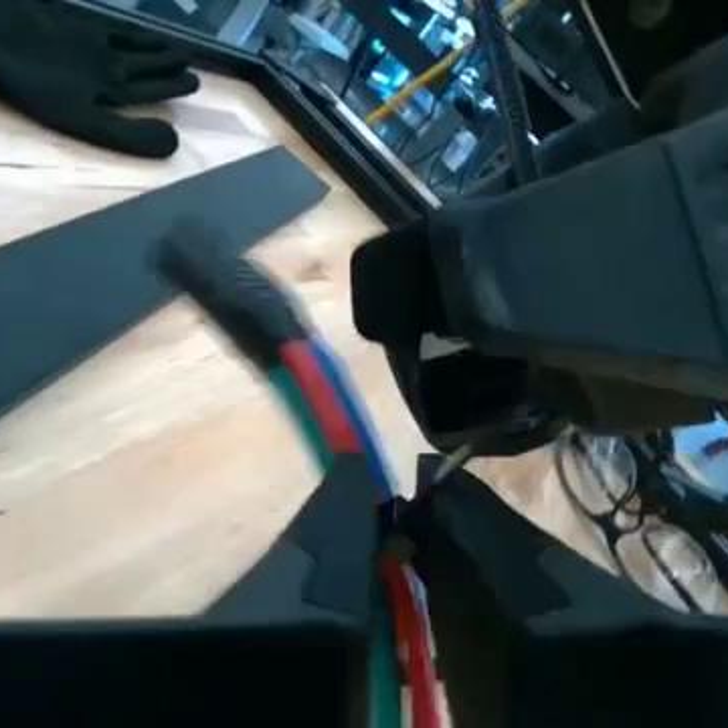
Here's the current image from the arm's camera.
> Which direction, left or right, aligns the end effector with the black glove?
Left
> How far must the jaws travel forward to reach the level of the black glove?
Approximately 11.1 inches
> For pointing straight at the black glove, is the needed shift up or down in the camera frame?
Up
